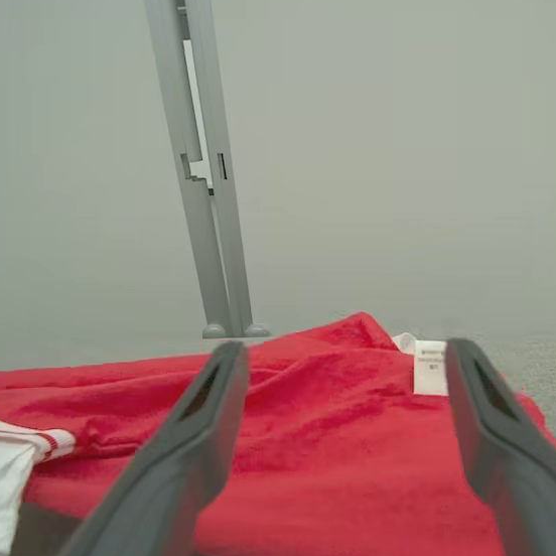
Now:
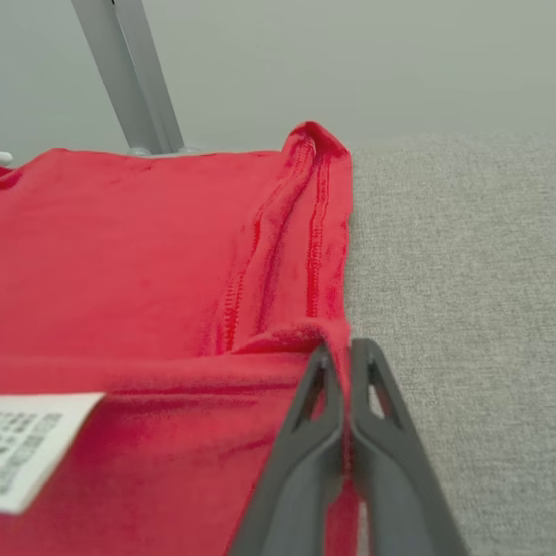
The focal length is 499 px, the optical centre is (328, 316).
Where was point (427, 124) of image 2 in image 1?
[443, 312]
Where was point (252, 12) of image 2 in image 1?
[317, 234]
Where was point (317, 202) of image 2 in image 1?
hidden
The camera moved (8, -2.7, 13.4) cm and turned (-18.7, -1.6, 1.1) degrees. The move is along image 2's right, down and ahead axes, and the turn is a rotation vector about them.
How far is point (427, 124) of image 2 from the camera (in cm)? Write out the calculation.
In image 1: (443, 312)
Lens distortion: small
Without the rotation = (443, 312) rotated by (18.7, 1.6, -1.1) degrees = (463, 139)
Parallax in x = 463 - 427 = 36 px
Pixels from centre = 463 - 328 = 135 px
Depth = (focal length * move right - pixels from centre * move ahead) / parallax = (499 * 8 - 135 * 13.4) / 36 = (3992 - 1809) / 36 = 2183 / 36 = 60.6 cm
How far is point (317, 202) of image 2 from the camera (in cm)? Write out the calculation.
In image 1: hidden, so can't triangulate
Estimated depth ~ 24.8 cm
